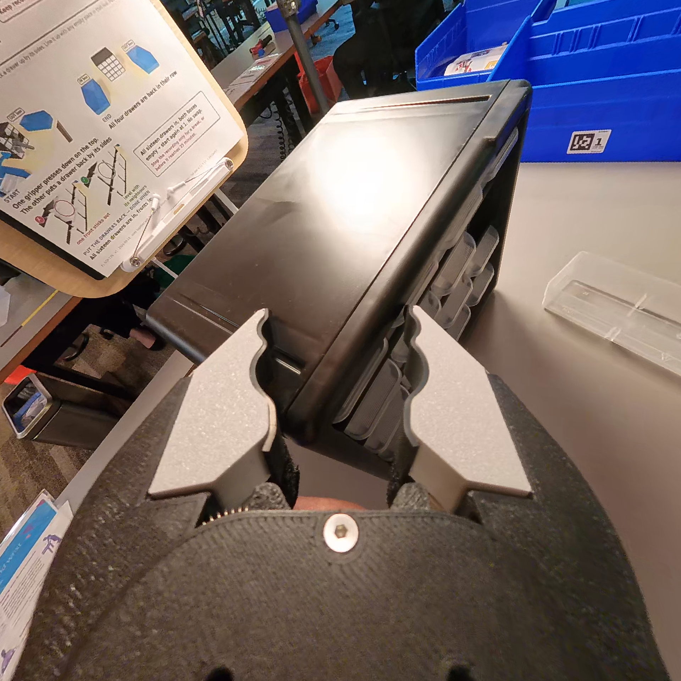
- the spot at 261,453 range from camera: 6.9 centimeters
- the spot at 478,272 depth estimate: 26.7 centimeters
- the spot at 659,635 depth (from camera): 19.3 centimeters
- deeper object, the spot at 276,238 vs the spot at 373,83: the spot at 373,83
- measured depth of the spot at 679,161: 35.3 centimeters
- depth to the spot at 132,23: 31.9 centimeters
